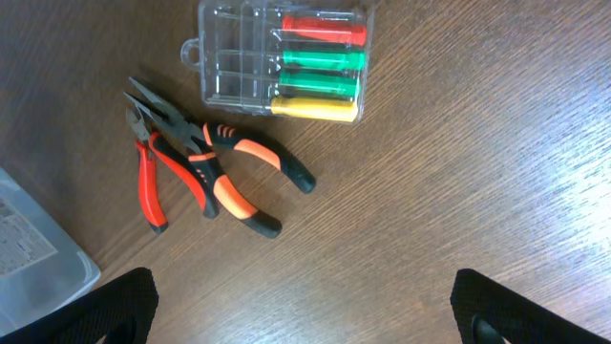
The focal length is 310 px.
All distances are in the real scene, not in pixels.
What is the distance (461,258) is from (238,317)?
0.202m

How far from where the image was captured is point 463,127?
193 mm

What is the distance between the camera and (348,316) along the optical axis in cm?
25.6

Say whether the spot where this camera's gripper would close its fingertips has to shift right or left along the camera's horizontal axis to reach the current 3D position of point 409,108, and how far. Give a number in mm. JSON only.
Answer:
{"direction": "right", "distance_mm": 69}

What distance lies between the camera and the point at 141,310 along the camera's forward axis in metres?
0.088

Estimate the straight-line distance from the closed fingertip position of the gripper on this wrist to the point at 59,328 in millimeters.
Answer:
59

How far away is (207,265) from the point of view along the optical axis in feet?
0.926

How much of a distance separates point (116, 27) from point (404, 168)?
0.243 metres

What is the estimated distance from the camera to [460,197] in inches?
8.09

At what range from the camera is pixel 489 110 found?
0.187 metres

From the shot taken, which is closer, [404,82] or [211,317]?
[404,82]

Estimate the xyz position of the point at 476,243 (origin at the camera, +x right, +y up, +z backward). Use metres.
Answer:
(0.119, -0.050, -0.211)

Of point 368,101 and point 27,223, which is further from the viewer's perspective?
point 27,223

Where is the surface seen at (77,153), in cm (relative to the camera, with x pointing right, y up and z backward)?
(-21.1, 1.6, -28.8)

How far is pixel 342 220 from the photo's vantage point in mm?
233

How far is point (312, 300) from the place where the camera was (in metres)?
0.261

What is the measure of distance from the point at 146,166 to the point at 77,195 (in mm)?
106

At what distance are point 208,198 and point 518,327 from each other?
0.218 meters

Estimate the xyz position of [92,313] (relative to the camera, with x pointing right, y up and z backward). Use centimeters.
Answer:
(-4.7, -3.2, -6.8)

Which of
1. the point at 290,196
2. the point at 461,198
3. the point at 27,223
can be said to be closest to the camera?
the point at 461,198

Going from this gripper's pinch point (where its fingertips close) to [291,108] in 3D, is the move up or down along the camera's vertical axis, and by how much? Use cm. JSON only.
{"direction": "up", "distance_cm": 7.4}

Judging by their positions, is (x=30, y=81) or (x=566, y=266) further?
(x=30, y=81)

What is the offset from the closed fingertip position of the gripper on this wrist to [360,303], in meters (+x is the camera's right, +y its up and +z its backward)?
(0.047, -0.072, -0.154)

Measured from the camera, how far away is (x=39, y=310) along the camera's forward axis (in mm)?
271

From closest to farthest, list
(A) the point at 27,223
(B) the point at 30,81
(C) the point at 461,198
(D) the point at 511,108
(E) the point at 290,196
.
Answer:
1. (D) the point at 511,108
2. (C) the point at 461,198
3. (E) the point at 290,196
4. (B) the point at 30,81
5. (A) the point at 27,223

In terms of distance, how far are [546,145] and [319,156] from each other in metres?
0.140

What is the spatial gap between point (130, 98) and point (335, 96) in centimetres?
16.4
